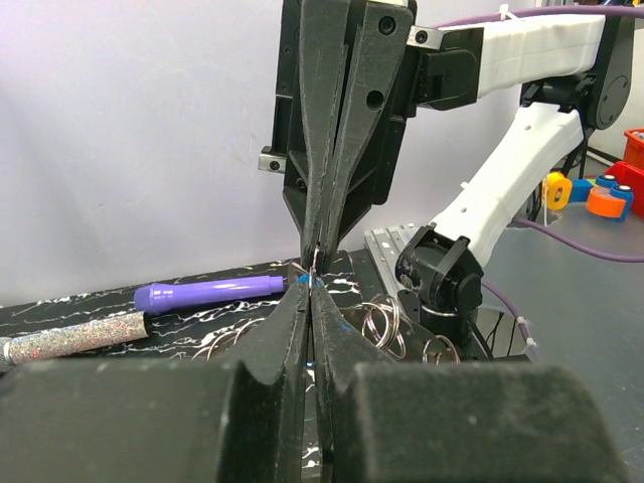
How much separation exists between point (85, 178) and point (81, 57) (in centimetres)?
18.4

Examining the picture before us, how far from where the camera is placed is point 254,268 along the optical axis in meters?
0.72

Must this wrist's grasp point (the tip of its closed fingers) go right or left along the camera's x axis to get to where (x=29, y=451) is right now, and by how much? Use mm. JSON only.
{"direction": "left", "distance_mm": 19}

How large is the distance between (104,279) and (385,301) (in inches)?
20.74

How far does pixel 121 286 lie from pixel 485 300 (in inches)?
25.25

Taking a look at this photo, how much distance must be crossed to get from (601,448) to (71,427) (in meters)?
0.04

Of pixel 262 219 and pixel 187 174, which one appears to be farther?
pixel 262 219

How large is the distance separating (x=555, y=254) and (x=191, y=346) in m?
0.58

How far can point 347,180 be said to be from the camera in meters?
0.17

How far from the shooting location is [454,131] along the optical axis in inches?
26.26

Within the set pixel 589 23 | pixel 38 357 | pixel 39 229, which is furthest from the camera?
pixel 39 229

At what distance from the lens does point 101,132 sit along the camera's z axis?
1.956 ft

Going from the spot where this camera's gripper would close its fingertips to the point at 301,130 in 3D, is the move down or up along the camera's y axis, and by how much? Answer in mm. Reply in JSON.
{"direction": "up", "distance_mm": 78}

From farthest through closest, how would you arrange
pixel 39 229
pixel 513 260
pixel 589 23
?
pixel 39 229 → pixel 513 260 → pixel 589 23

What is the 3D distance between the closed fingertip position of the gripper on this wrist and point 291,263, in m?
0.55

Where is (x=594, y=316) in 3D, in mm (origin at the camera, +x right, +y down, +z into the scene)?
(363, 93, 506)

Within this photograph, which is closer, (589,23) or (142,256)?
(589,23)

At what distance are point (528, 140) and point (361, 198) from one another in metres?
0.31

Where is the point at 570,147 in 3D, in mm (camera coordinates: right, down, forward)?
(281, -107, 429)

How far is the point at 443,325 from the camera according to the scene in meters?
0.46

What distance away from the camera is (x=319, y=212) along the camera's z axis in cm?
16.7

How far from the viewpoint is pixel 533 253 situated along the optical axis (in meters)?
0.64

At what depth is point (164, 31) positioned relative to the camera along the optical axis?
534 mm

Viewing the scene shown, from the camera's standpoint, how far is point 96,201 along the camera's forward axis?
0.66 m

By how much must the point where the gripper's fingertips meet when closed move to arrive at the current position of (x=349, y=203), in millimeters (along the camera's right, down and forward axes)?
(21, -40, 62)

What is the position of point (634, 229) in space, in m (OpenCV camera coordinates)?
(0.537, -0.025, 0.654)
